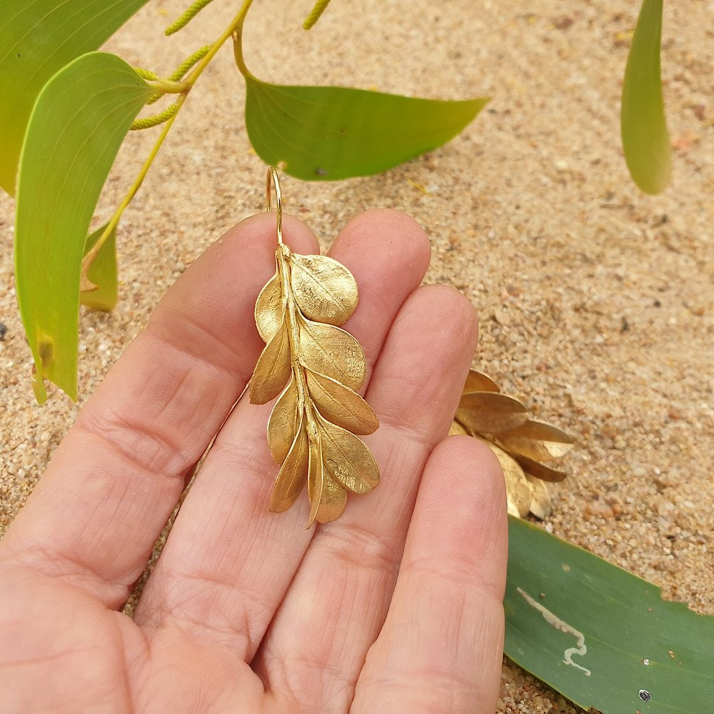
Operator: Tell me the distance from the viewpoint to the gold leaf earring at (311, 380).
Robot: 0.207 m
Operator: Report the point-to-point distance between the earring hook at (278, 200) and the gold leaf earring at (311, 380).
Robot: 0.034 m
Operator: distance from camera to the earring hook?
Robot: 0.208 m
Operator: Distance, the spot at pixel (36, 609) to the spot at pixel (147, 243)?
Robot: 0.103 m
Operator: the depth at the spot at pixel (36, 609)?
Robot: 0.183 m
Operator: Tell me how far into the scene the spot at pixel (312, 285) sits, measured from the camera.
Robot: 0.205 m
